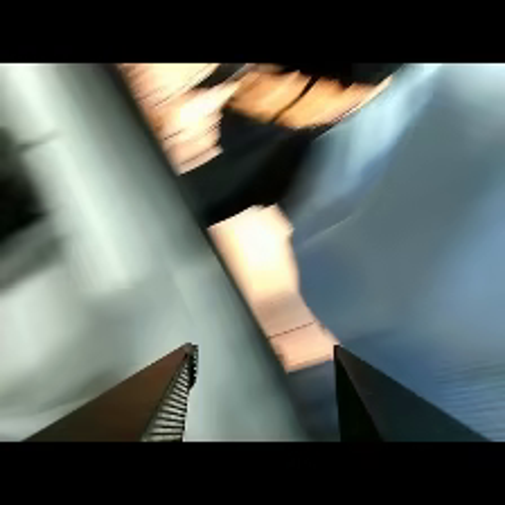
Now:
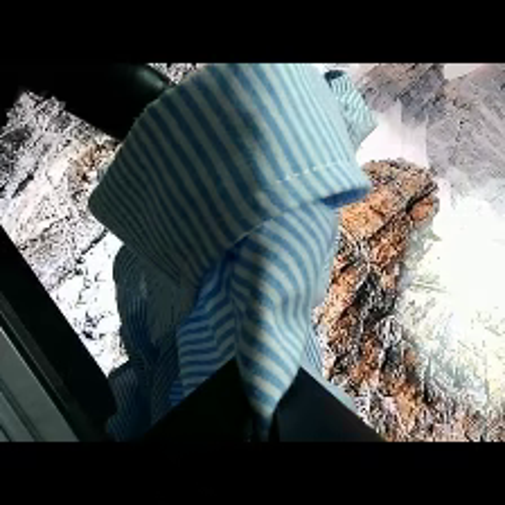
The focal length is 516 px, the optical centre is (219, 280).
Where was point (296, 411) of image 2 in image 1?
on the gripper
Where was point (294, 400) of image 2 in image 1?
on the gripper
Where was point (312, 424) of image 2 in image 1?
on the gripper
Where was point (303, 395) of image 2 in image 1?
on the gripper
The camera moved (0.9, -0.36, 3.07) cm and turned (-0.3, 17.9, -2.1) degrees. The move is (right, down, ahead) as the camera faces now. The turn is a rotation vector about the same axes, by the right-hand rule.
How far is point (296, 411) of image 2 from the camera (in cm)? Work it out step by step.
Match in image 1: it moves with the camera, so can't triangulate
Depth by eye ≈ 11.7 cm
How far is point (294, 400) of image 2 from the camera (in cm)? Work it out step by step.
Match in image 1: it moves with the camera, so can't triangulate
Depth by eye ≈ 12.2 cm
